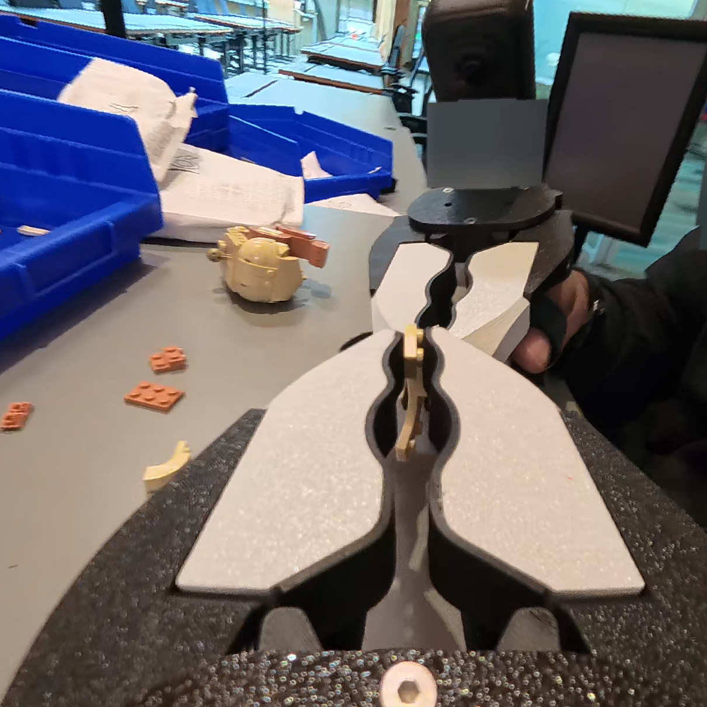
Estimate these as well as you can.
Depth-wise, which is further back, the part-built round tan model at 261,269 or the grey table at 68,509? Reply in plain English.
Out of the part-built round tan model at 261,269 and the grey table at 68,509, the one further from the camera is the part-built round tan model.
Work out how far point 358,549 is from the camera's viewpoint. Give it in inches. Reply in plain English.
In this image, the depth of point 358,549 is roughly 2.7 inches.
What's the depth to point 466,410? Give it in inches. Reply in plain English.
Measured from the camera, point 466,410 is 3.6 inches away.
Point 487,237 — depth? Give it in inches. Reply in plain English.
The camera sees point 487,237 at a depth of 8.4 inches.
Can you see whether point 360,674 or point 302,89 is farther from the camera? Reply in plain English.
Of point 360,674 and point 302,89, the one sitting further away is point 302,89.
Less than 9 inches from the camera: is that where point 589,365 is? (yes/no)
no
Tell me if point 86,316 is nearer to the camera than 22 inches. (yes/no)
yes
